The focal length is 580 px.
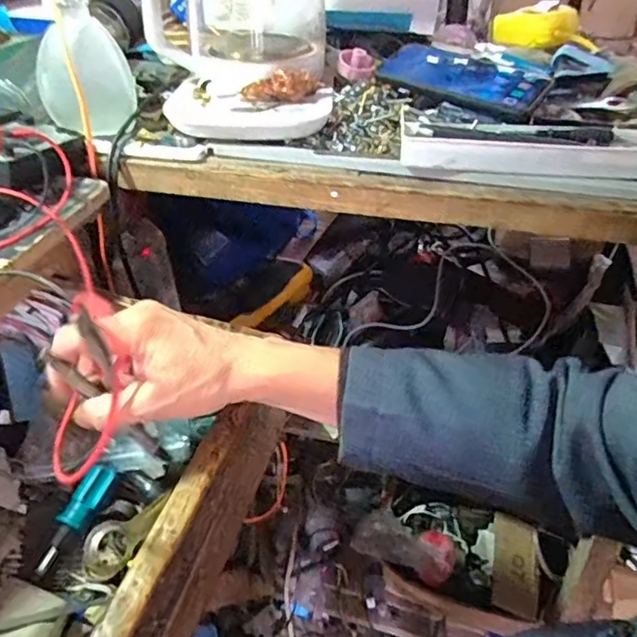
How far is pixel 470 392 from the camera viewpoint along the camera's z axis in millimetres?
400

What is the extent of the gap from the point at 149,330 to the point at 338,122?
0.295m

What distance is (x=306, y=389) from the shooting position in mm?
404

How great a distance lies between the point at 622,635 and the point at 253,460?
67.9 cm

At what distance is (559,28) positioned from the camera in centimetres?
61.5

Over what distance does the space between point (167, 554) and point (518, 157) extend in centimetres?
39.7

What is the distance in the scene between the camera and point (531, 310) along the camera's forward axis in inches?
29.35

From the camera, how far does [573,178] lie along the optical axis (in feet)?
1.565

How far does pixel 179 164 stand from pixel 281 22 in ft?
0.848

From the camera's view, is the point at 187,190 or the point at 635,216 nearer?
the point at 635,216

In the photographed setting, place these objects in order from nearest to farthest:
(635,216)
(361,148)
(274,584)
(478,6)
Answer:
(635,216)
(361,148)
(274,584)
(478,6)

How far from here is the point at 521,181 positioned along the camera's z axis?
48.5 cm

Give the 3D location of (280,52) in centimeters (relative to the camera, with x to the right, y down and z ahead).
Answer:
(-4.0, -28.2, 58.0)

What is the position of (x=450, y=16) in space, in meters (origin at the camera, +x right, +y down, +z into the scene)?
(0.502, -1.151, 2.087)

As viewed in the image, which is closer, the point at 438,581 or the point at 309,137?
the point at 309,137

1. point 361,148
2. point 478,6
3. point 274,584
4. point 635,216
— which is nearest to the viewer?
point 635,216

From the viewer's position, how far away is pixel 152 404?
37.1 centimetres

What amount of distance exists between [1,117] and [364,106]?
35.6 cm

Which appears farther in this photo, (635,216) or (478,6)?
(478,6)

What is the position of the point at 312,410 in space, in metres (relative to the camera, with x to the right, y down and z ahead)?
(-0.005, 0.064, 0.415)

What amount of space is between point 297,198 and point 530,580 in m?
0.632

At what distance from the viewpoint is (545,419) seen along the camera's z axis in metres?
0.388

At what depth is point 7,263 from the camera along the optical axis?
17.41 inches
